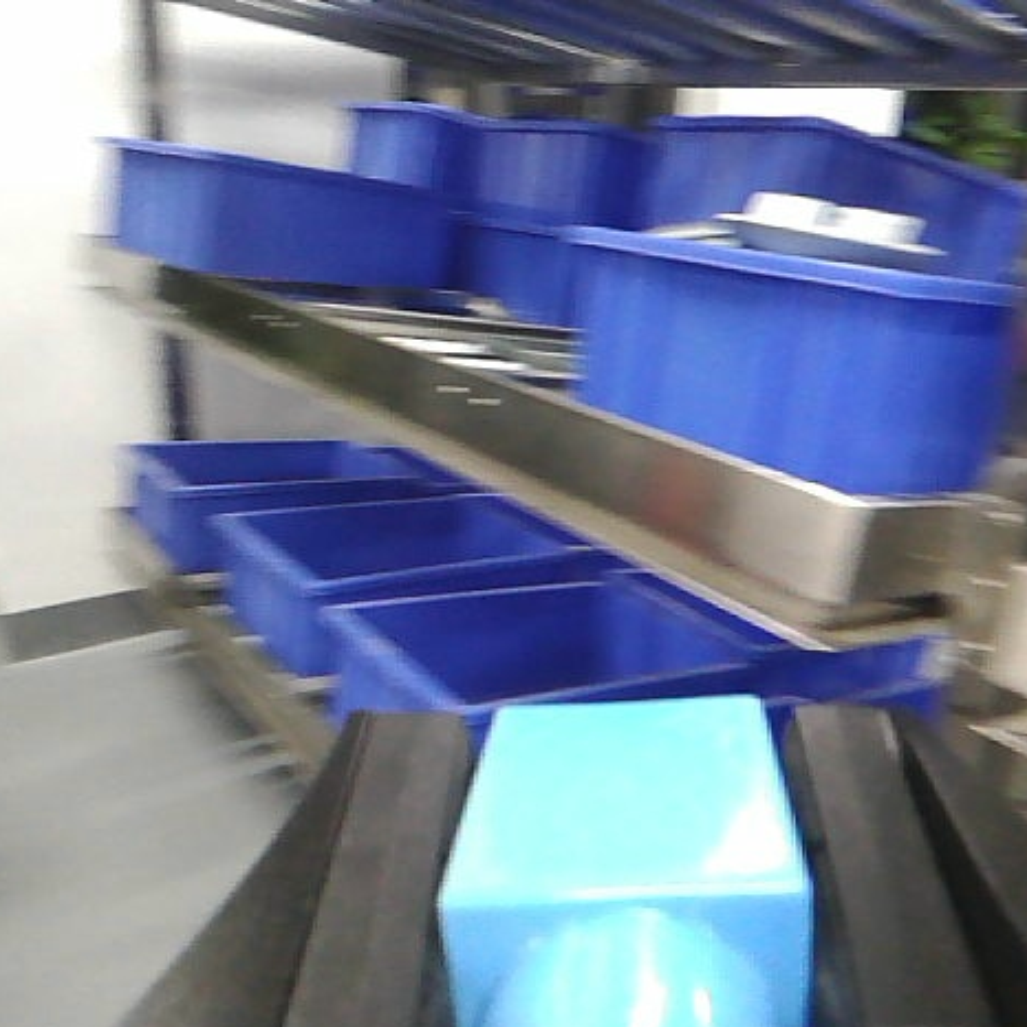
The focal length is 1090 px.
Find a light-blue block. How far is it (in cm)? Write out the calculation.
Position in the image: (626, 913)
Edge pixels: (446, 877), (807, 877)
Apparent size = 807 − 446 = 361 px
Physical size ≈ 3.0 cm
Distance = focal length × physical size / apparent size = 1090 × 3.0 / 361 = 9.1 cm
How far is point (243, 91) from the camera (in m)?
2.204
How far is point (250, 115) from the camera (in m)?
2.219
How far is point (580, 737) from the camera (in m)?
0.111
